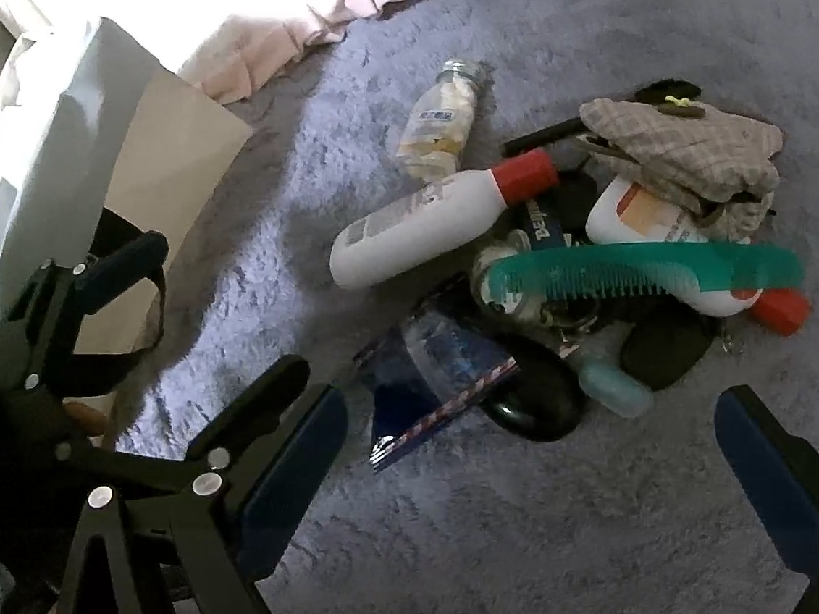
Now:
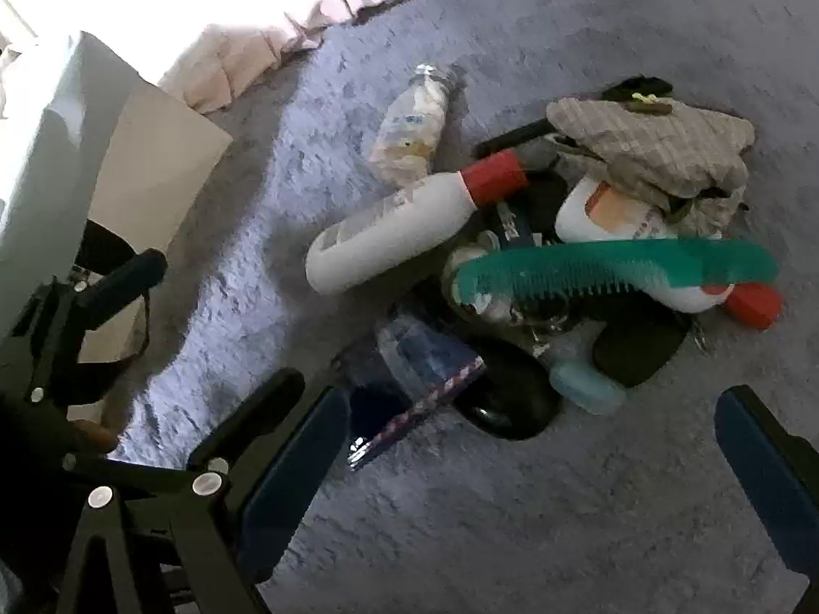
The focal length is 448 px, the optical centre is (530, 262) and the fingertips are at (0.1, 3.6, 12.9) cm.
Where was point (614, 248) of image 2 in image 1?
[645, 250]
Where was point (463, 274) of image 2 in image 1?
[493, 273]
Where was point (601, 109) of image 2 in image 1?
[635, 111]
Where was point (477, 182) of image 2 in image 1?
[508, 180]
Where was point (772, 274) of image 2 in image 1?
[798, 278]
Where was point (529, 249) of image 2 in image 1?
[560, 249]
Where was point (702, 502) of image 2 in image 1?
[726, 505]
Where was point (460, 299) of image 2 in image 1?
[489, 298]
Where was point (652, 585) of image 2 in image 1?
[674, 589]
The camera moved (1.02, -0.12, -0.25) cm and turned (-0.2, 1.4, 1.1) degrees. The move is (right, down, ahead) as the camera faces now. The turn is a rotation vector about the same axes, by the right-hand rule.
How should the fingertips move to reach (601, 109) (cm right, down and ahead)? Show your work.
Match in image 1: (635, 111)
Lens distortion: too large to triangulate
Estimated depth ≈ 21.5 cm
Right of the camera ≈ 3.6 cm
Down from the camera ≈ -7.7 cm
Offset = (right, down, depth) - fingertips = (3.6, -7.7, 21.5) - (0.1, 3.6, 12.9) = (3.5, -11.3, 8.6) cm
Would the fingertips close on that exact spot? no
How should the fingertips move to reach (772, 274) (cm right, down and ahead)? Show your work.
Match in image 1: (798, 278)
Lens distortion: too large to triangulate
Estimated depth ≈ 22.9 cm
Right of the camera ≈ 13.8 cm
Down from the camera ≈ 0.7 cm
Offset = (right, down, depth) - fingertips = (13.8, 0.7, 22.9) - (0.1, 3.6, 12.9) = (13.7, -2.9, 10.0) cm
Would the fingertips close on that exact spot? no
